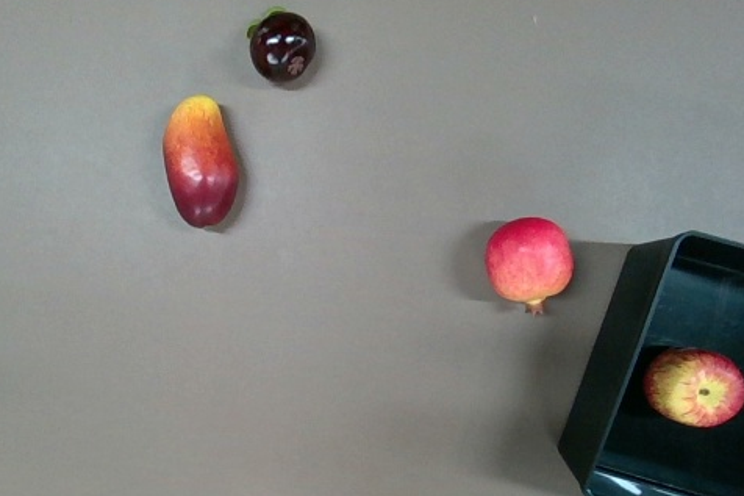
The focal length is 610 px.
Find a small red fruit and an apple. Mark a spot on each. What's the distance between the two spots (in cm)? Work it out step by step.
Small red fruit: pixel (529, 255), depth ≈ 52.5 cm
Apple: pixel (694, 385), depth ≈ 52.8 cm
Offset in the image plane ≈ 18.7 cm
Depth offset = 52.8 - 52.5 = 0.3 cm
Total distance = √(offset in the image plane² + depth offset²) = √(18.7² + 0.3²) = 18.7 cm
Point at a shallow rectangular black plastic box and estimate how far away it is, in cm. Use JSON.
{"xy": [691, 288], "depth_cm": 58.1}
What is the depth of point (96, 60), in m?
0.60
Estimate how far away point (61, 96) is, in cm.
61.0
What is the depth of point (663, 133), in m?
0.56
